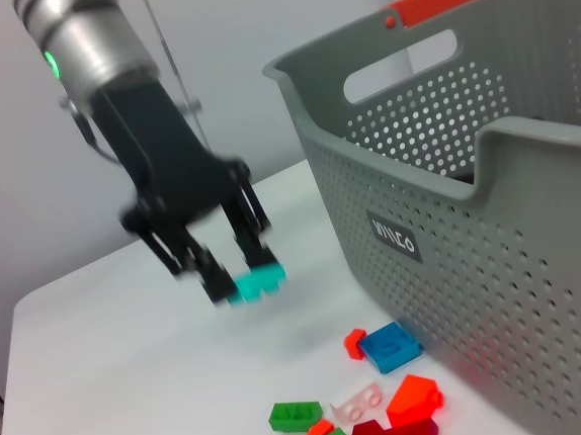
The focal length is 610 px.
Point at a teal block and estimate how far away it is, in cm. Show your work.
Position in the image: (259, 283)
Opposite edges: (228, 297), (283, 270)
Apparent size = sqrt((283 - 228)^2 + (297 - 270)^2) = 61 px
Actual size: about 4.3 cm
Distance = focal length * actual size / apparent size = 610 * 4.3 / 61 = 43.0 cm
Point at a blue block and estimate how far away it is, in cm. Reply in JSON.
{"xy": [391, 345], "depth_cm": 41.9}
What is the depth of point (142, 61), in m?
0.402
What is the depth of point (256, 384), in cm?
45.9
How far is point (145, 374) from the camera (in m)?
0.525
